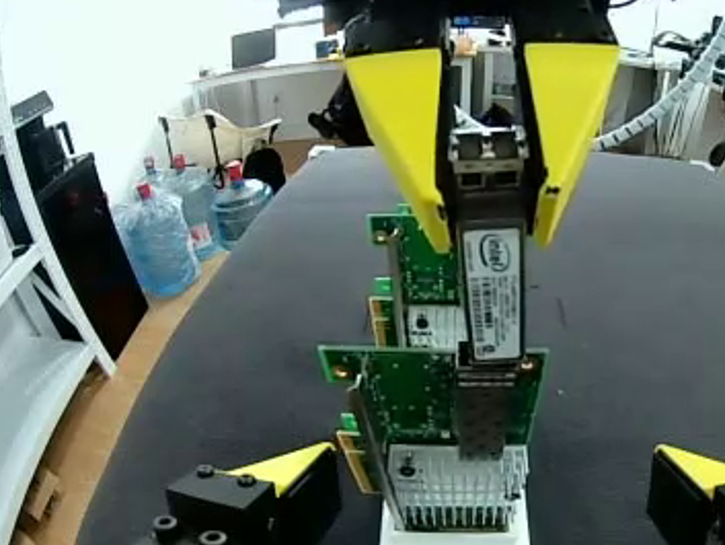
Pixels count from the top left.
In this photo, of the silver optical module @ 491,286 and point 286,151, the more distant one is point 286,151.
Seen from the camera, point 268,500 lies at a depth of three inches.
Point 276,482 lies at roughly three inches from the camera.
Of point 194,272 and point 177,31, nearest the camera position is point 194,272.
Measured from the camera, point 662,192 is nineteen inches away.
Between the silver optical module @ 491,286 and point 662,192, the distance is twenty-two inches.
Along the camera's viewing axis, point 723,274 is thirteen inches out.
